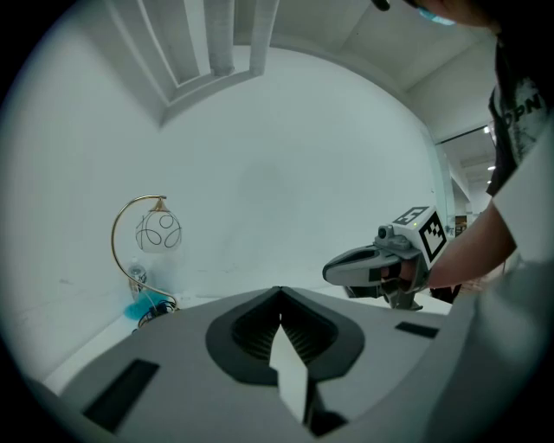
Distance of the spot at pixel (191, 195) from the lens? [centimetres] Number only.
48.4
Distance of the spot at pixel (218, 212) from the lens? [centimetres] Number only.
50.6
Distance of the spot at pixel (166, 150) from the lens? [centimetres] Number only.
45.5
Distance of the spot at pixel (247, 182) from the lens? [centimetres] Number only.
52.6
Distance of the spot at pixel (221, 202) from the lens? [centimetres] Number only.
50.8
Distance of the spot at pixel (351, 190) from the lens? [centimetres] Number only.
61.9
